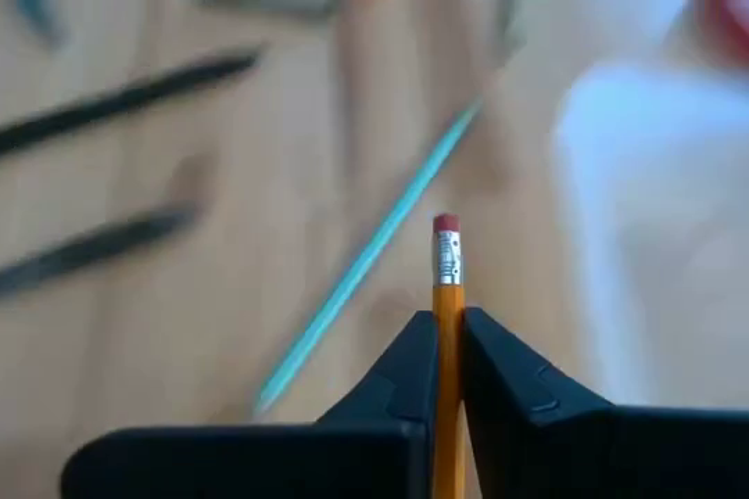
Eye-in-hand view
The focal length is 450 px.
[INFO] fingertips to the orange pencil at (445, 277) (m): 0.013
